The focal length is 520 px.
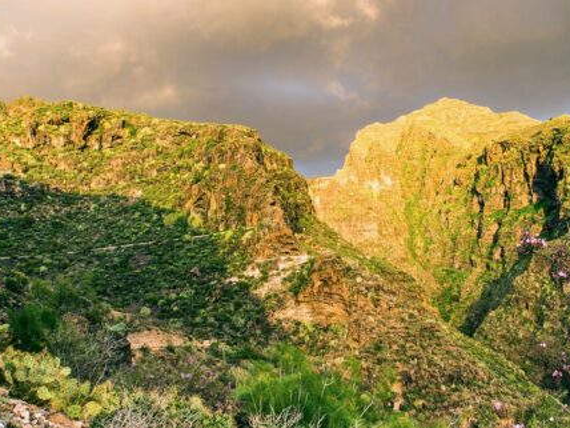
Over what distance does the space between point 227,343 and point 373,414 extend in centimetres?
4257

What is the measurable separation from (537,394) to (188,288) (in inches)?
2083

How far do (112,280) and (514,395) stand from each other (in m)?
57.7

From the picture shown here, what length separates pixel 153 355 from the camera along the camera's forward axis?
45849 mm

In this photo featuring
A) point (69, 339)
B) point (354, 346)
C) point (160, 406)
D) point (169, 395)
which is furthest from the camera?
point (354, 346)

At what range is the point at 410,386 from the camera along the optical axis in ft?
209

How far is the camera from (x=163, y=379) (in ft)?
83.8

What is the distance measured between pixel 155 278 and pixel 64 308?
1496 inches

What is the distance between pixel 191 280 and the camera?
80115mm

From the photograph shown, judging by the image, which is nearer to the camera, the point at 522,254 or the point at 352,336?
the point at 522,254

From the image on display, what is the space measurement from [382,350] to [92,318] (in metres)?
38.6

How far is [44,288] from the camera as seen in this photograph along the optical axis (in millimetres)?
42531

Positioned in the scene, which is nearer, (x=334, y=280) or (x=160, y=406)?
(x=160, y=406)

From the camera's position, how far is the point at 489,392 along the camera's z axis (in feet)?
211

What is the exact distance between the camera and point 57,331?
17317mm

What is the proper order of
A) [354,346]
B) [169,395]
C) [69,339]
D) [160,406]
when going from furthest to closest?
[354,346] > [69,339] > [169,395] > [160,406]

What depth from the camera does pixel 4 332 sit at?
1439 centimetres

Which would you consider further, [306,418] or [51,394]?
[306,418]

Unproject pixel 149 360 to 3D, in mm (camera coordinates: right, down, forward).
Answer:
(-9008, 10142, 38159)

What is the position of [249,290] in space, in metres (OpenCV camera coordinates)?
(-4.67, 11.12, 78.14)

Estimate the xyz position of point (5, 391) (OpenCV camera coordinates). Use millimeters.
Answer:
(-3981, 2596, 8465)

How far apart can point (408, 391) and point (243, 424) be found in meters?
55.5

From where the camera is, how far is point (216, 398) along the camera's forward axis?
18265mm
